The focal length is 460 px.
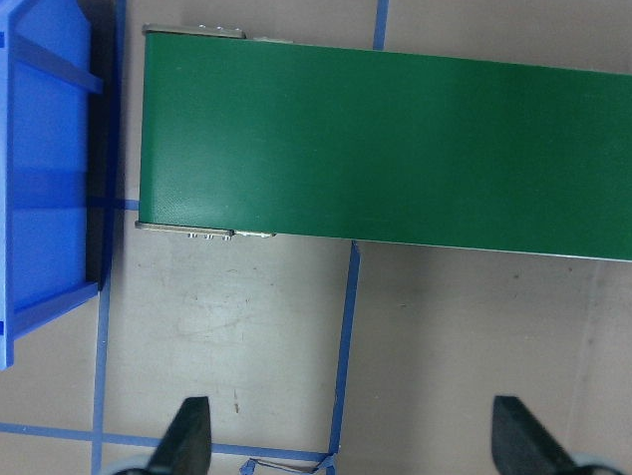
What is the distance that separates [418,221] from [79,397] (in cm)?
37.5

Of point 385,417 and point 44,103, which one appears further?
point 385,417

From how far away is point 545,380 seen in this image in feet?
1.528

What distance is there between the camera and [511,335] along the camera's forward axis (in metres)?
0.460

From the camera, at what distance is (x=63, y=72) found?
359 millimetres

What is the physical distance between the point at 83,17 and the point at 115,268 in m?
0.226

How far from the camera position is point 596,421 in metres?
0.471

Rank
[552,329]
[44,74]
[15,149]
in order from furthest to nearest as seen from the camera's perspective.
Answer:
[552,329] > [44,74] > [15,149]

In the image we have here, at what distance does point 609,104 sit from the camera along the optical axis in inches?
14.51

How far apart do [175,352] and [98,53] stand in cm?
29.3

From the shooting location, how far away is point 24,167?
0.333 m

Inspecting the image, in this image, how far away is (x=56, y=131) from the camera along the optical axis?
372 millimetres

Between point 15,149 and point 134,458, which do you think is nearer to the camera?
point 15,149

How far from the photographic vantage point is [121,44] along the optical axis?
0.427 meters

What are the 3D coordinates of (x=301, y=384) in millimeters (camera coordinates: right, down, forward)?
(-14, 148, 464)

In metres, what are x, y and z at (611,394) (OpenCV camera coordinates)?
(0.303, 0.161, 0.468)

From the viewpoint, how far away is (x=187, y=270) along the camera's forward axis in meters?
0.451

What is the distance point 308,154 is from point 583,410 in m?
0.385

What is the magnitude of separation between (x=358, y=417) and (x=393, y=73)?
0.329 metres

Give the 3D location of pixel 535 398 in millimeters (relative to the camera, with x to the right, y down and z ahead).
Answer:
(224, 164, 468)

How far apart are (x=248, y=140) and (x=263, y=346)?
20.7 cm

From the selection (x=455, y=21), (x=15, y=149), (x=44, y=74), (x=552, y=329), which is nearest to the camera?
(x=15, y=149)

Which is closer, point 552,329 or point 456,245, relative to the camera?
point 456,245
